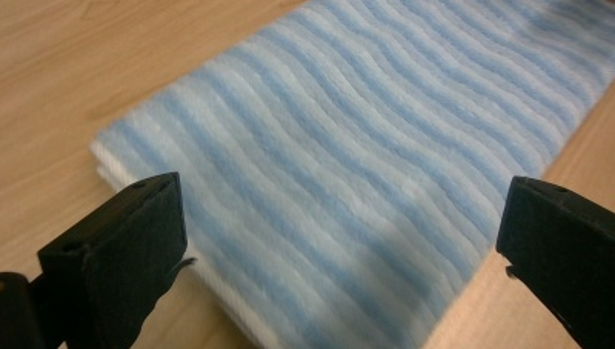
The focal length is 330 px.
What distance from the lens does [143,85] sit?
16.2 cm

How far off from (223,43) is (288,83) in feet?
0.166

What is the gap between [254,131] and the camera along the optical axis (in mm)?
141

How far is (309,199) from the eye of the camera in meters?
0.130

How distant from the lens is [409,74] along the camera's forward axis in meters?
0.169

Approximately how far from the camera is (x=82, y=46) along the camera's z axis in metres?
0.168

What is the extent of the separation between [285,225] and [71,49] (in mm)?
142

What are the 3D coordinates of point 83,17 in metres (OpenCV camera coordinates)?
(-0.117, -0.082, 0.175)

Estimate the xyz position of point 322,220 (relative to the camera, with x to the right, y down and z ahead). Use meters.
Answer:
(0.006, 0.017, 0.127)

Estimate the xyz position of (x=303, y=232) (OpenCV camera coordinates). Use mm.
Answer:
(-1, 22, 124)

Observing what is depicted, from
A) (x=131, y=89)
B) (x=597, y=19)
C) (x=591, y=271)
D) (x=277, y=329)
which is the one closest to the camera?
(x=591, y=271)

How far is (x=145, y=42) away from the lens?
173mm

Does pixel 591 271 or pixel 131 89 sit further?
pixel 131 89

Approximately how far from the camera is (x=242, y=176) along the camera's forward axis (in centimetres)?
13.1

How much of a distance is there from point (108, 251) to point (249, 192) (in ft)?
0.229

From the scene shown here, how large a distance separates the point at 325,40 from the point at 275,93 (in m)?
0.042

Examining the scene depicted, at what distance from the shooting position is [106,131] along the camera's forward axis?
13.7 centimetres

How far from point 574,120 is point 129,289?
21.0 centimetres

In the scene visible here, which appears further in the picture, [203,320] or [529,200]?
[203,320]

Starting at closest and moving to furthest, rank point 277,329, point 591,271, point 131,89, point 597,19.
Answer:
point 591,271 → point 277,329 → point 131,89 → point 597,19

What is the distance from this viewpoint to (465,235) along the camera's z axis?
5.17 inches

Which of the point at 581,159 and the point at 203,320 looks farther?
the point at 581,159

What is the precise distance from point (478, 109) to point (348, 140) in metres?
0.071
